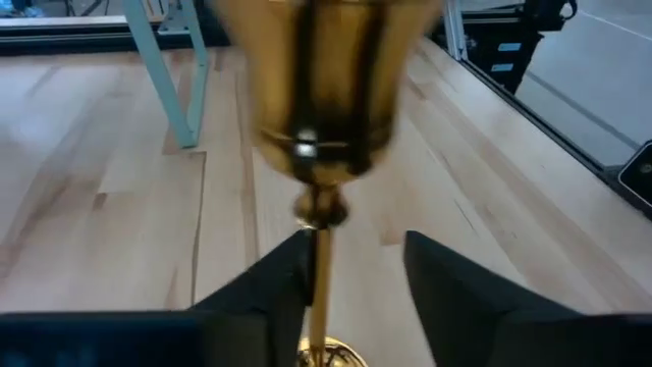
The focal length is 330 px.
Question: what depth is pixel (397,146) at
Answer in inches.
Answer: ~13.4 inches.

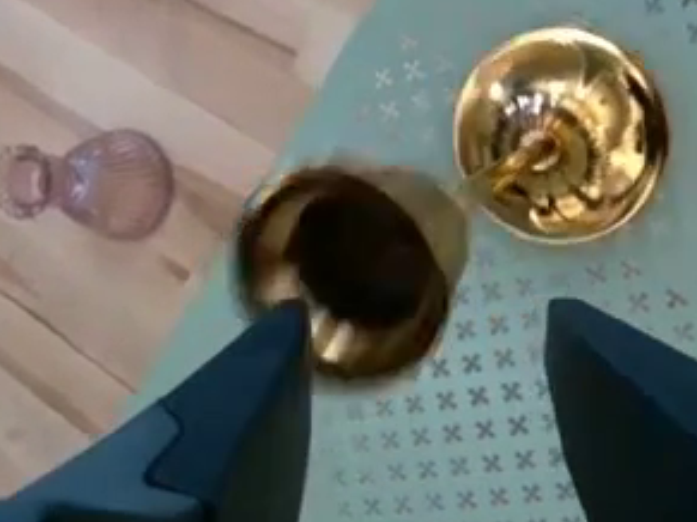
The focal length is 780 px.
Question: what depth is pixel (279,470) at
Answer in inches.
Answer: ~3.3 inches.

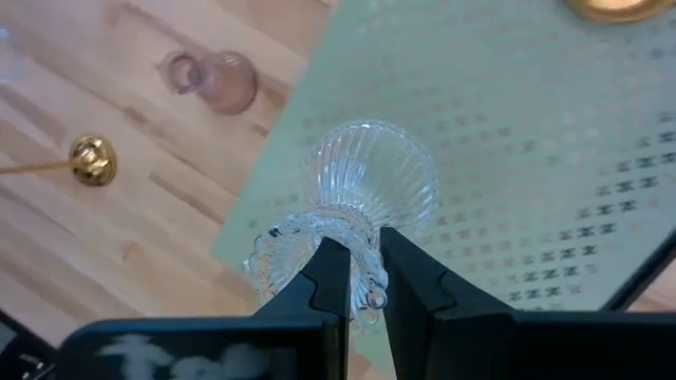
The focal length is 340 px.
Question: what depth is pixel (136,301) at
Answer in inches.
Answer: ~18.2 inches.

